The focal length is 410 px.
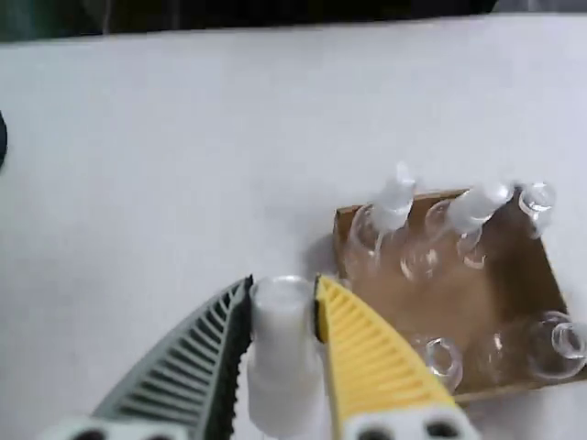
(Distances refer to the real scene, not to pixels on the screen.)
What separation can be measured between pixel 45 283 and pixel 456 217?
355mm

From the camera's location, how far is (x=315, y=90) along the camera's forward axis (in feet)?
1.52

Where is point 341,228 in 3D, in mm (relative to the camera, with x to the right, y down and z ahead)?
(40, 6, 347)

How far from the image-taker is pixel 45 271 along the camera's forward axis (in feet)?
1.25

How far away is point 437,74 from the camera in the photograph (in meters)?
0.47

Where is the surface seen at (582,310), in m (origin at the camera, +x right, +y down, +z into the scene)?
(0.257, 0.079, 0.368)

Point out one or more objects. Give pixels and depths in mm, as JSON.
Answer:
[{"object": "cardboard box", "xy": [343, 225], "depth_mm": 346}, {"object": "white table", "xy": [166, 164], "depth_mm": 427}]

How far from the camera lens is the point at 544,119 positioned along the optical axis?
0.45m

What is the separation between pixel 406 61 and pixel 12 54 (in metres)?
0.46

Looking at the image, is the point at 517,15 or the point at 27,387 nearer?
the point at 27,387

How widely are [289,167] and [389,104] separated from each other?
0.13m

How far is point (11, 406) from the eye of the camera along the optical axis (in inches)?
13.18

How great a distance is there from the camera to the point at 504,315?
0.36 metres

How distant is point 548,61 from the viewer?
478mm

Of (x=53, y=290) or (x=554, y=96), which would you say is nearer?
(x=53, y=290)

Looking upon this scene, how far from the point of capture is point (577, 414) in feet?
1.09

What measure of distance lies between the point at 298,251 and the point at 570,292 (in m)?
0.25
